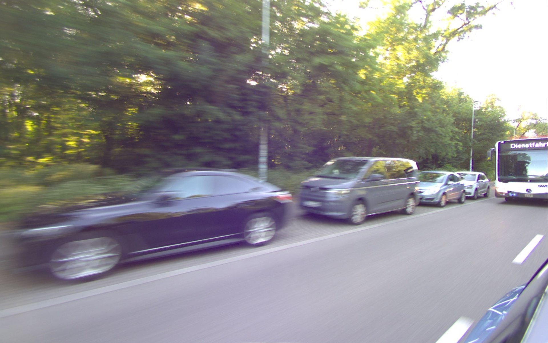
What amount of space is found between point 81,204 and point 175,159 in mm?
5760

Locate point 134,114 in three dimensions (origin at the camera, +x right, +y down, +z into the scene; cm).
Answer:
(-389, -147, 809)

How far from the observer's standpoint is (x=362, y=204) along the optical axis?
781cm

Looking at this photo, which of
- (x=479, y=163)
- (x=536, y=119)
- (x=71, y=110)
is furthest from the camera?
(x=536, y=119)

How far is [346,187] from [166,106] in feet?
20.9

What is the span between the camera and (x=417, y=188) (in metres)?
9.87

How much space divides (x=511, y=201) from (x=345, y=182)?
11.5 m

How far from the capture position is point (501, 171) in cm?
1416

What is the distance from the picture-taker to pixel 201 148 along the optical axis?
401 inches

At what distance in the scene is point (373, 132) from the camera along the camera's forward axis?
18.7 metres

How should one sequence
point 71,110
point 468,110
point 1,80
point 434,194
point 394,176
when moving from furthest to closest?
1. point 468,110
2. point 434,194
3. point 394,176
4. point 71,110
5. point 1,80

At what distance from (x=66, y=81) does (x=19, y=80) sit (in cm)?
84

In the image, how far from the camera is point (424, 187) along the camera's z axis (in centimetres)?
1179

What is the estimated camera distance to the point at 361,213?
7.91 metres

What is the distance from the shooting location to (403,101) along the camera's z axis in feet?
56.9

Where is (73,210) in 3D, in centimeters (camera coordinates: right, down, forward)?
(-255, 53, 367)

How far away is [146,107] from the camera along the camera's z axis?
28.6ft

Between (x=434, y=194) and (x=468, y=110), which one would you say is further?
(x=468, y=110)

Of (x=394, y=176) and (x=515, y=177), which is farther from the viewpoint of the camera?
(x=515, y=177)

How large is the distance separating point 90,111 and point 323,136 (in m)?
17.1

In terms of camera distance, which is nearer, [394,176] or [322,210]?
[322,210]

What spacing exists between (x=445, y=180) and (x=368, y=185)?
6211mm

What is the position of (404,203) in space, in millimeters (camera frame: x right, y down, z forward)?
(4392, 1112, 9315)
